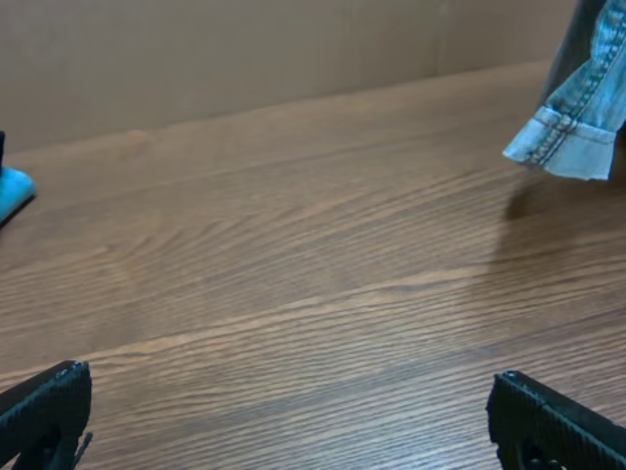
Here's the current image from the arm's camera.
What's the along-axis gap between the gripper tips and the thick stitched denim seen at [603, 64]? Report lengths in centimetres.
approximately 22.2 centimeters
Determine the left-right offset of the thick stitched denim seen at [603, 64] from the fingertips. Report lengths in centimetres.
right by 20.0 centimeters
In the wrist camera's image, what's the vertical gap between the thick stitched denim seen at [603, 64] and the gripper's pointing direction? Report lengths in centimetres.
up by 5.2 centimeters
